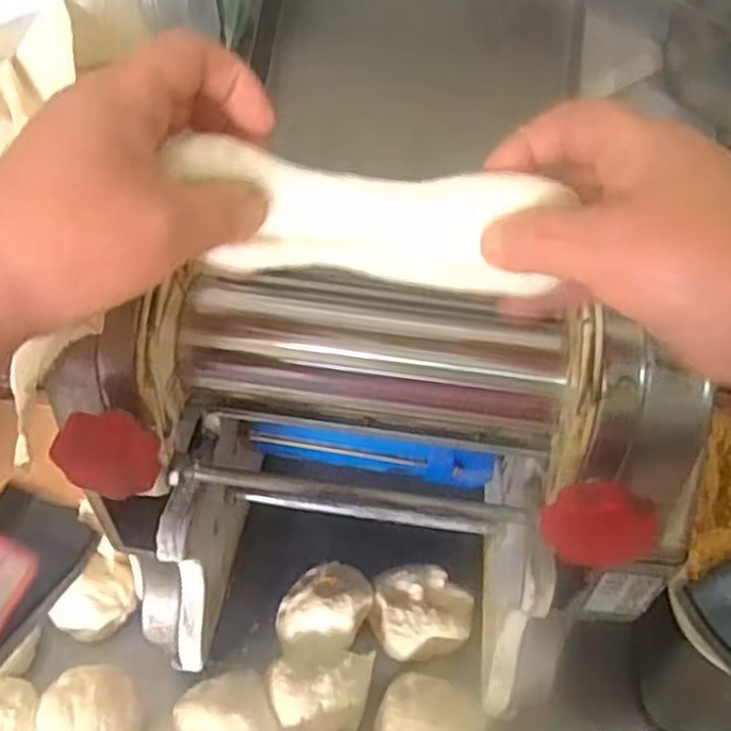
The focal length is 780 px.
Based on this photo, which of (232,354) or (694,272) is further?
(232,354)

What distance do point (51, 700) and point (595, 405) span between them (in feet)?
1.380

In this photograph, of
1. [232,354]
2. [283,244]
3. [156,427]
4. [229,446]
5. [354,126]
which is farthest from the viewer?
[229,446]

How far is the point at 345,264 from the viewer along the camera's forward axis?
0.964ft

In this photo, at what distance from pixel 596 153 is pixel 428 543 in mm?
456

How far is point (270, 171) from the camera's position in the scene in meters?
0.287

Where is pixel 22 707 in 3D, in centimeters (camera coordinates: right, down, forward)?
(-22.9, 22.8, 51.8)

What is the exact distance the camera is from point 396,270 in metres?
0.292

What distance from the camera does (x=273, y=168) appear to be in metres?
0.287

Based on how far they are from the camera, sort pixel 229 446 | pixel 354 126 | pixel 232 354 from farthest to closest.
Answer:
1. pixel 229 446
2. pixel 354 126
3. pixel 232 354

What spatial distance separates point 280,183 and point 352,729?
416 mm

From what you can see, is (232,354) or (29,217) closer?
(29,217)

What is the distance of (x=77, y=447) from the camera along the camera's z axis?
0.323 m

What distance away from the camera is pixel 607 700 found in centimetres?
58.4

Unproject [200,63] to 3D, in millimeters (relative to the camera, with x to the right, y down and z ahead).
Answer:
(-56, -103, 264)

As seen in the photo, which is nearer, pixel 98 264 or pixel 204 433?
pixel 98 264

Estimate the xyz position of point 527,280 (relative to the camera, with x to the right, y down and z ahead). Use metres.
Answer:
(0.059, -0.031, 0.284)

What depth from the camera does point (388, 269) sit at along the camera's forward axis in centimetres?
29.2

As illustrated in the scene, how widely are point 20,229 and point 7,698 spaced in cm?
41.6

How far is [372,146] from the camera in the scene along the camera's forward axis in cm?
44.7

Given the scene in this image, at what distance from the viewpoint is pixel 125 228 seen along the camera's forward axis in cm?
23.4

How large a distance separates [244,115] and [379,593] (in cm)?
42.1
